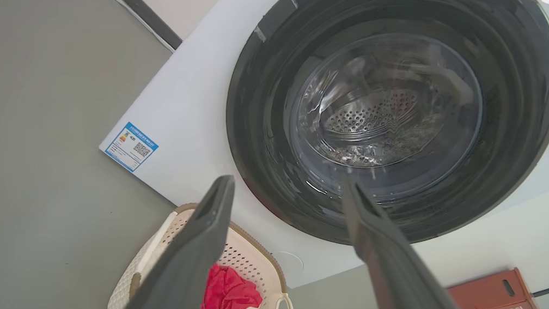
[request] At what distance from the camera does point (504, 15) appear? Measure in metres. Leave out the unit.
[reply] 0.319
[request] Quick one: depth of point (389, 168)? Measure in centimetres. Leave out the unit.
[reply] 53.5
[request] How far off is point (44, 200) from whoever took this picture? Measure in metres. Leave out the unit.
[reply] 0.465
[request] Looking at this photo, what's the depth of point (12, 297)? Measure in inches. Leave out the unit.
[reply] 14.5
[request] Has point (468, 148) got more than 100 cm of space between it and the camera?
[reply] No.
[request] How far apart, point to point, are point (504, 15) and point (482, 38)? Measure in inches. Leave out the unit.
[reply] 1.4
